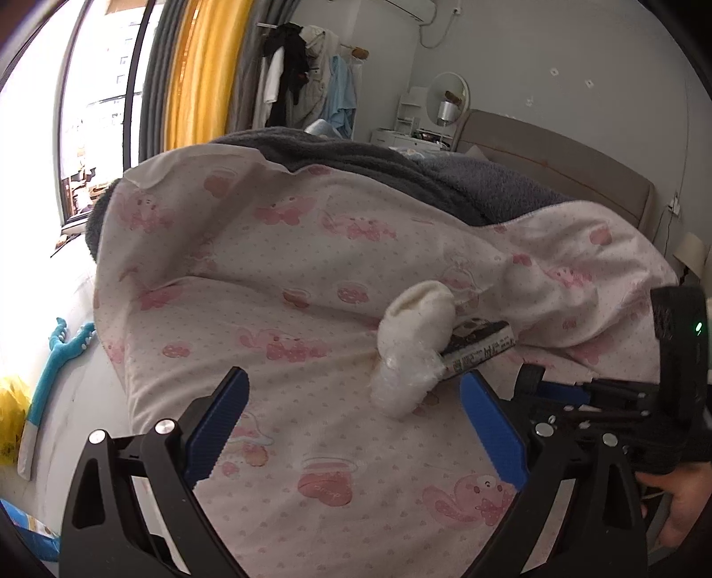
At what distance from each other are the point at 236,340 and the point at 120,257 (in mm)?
155

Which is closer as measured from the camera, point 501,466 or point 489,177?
point 501,466

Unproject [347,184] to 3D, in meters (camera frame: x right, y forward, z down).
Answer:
(-0.007, 0.315, -0.134)

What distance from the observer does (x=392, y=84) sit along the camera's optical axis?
6.490ft

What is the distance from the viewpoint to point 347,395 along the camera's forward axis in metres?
0.192

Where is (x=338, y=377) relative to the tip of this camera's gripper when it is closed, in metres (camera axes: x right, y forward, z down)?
(-0.011, 0.074, 0.029)

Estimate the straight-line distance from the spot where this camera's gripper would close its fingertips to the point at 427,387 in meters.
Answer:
0.049

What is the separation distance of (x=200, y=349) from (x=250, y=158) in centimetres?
19.5

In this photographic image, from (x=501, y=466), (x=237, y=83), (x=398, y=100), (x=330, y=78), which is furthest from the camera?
(x=398, y=100)

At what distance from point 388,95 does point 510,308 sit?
2559 millimetres

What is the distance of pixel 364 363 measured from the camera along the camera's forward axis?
0.226 meters

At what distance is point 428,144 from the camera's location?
6.064 feet

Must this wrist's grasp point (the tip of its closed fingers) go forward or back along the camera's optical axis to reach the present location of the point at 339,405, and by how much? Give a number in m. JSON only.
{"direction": "forward", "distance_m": 0.051}

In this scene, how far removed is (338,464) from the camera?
140mm

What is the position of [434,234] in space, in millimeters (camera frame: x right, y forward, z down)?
(88, 283, -66)

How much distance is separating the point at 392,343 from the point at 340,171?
239 mm

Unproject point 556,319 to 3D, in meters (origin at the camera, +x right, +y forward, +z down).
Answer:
(0.238, 0.257, 0.028)

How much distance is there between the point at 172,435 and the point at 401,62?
9.601ft

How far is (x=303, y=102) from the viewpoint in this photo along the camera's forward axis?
1554mm

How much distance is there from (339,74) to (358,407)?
2046 millimetres

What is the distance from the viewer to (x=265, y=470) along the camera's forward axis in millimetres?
129

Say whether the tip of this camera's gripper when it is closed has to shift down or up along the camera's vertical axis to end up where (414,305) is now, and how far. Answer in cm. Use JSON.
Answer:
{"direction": "up", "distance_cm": 2.8}

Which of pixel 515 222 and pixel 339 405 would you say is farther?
pixel 515 222

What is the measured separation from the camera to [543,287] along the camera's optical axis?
0.262 metres

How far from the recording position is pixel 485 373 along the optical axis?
0.779 ft

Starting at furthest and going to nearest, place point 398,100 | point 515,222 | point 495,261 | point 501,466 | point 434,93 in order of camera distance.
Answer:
point 398,100 > point 434,93 > point 515,222 > point 495,261 > point 501,466

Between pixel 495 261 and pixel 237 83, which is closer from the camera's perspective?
pixel 495 261
